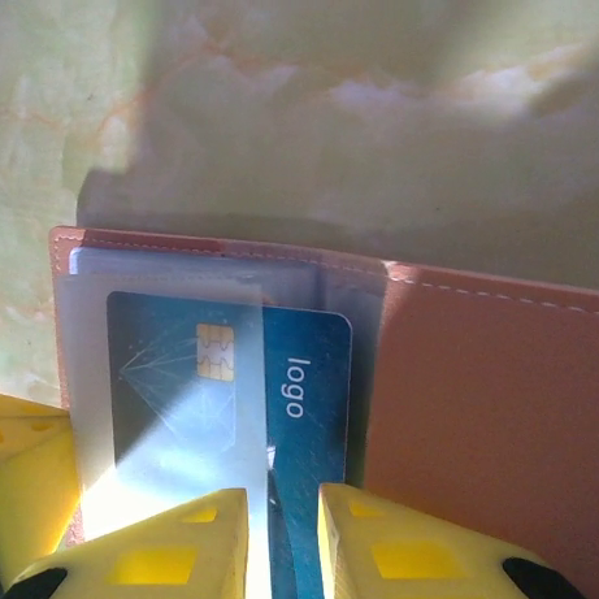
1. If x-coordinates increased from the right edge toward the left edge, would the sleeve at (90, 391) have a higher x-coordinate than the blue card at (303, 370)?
yes
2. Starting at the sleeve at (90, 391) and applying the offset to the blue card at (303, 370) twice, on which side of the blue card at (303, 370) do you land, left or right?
right
